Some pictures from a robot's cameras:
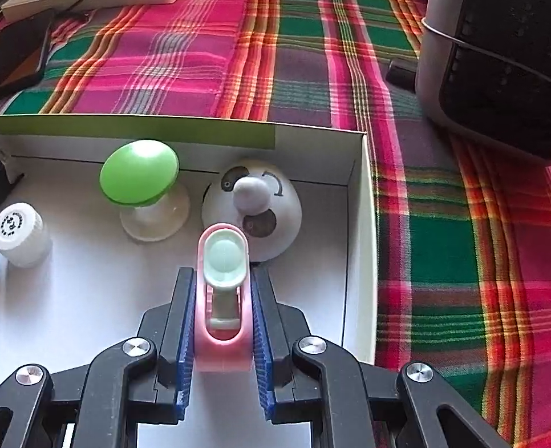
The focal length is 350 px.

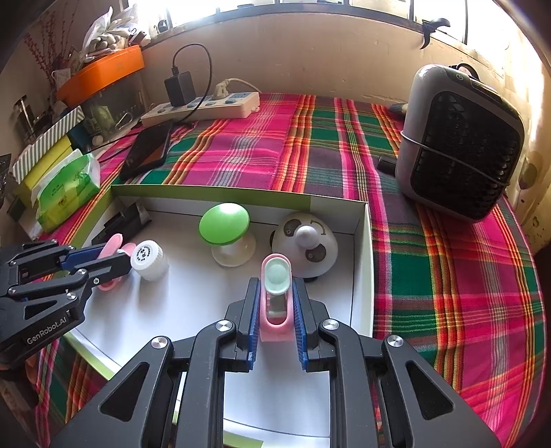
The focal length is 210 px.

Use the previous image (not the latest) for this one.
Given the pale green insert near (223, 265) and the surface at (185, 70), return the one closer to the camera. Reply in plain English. Closer: the pale green insert near (223, 265)
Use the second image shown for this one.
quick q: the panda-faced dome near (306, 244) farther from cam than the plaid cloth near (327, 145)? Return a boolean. false
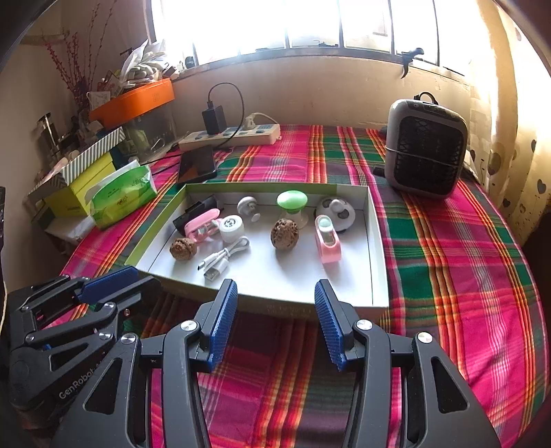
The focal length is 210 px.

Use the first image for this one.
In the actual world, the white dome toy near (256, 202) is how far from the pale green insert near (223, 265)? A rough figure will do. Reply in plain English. roughly 3cm
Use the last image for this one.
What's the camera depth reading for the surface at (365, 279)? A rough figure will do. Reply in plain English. Roughly 18cm.
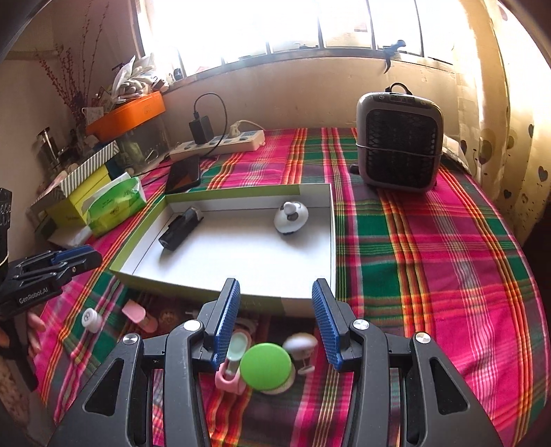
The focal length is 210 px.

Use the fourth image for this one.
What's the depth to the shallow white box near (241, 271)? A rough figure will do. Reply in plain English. It's about 21cm away.
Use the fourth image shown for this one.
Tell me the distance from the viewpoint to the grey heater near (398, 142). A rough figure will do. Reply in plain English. I'd estimate 22cm.
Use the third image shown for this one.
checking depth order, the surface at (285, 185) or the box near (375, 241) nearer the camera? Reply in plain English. The box near (375, 241) is closest.
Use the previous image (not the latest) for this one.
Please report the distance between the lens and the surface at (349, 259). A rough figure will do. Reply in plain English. About 20cm.
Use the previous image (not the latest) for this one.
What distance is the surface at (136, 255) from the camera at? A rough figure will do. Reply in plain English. Around 19cm.
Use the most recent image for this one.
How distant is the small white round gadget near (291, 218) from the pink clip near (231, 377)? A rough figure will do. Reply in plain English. 17cm or so.
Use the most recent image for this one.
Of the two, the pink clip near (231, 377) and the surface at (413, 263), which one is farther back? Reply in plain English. The surface at (413, 263) is deeper.
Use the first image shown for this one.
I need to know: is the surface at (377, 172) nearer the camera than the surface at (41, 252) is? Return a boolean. false
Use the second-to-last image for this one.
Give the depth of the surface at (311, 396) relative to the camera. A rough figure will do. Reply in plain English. 12cm, roughly.
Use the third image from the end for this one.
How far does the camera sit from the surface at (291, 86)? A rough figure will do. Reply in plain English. Estimated at 39cm.
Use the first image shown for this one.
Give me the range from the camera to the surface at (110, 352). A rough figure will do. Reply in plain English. I'd estimate 8cm.
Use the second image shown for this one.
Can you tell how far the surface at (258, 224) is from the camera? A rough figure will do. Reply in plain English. It's roughly 16cm from the lens.
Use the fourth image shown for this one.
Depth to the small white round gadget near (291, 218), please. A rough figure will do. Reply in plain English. Estimated at 23cm.
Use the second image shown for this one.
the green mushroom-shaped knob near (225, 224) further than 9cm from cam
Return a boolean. true
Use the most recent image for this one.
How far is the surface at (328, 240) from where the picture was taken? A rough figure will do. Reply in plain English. The surface at (328, 240) sits about 22cm away.
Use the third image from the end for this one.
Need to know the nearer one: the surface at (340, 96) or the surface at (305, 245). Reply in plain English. It looks like the surface at (305, 245) is nearer.
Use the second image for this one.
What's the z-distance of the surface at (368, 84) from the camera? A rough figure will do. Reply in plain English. Somewhere near 34cm.
